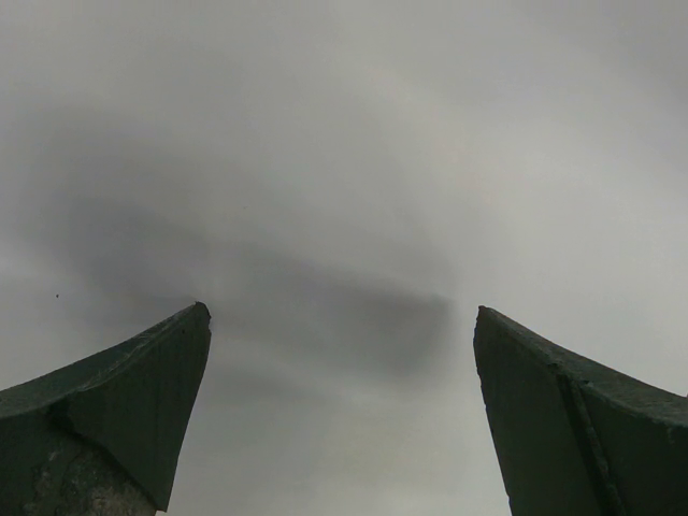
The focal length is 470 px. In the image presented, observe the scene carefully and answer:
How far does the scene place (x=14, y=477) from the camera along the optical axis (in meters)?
0.061

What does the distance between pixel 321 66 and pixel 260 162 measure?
0.118 ft

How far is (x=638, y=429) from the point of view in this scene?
0.067m

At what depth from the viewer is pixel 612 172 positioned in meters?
0.167

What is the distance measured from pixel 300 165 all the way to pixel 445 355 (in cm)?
8.4

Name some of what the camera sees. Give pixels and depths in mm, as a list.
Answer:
- white sheet (332,140): 150 mm

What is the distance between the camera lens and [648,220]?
0.172m

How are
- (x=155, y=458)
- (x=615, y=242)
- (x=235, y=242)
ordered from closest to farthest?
(x=155, y=458), (x=235, y=242), (x=615, y=242)

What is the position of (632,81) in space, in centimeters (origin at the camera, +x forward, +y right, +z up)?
(16.3, 10.2, 6.3)

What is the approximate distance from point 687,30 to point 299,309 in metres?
0.169

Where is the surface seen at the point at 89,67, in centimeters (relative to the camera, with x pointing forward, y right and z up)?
(13.5, -7.4, 5.6)

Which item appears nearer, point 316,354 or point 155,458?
point 155,458

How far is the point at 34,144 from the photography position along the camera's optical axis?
0.444 feet

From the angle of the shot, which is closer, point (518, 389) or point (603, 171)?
point (518, 389)

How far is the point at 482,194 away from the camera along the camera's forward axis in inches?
6.31

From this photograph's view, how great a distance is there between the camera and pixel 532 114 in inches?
6.27

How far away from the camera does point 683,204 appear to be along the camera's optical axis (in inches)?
6.82

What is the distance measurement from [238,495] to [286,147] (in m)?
0.121
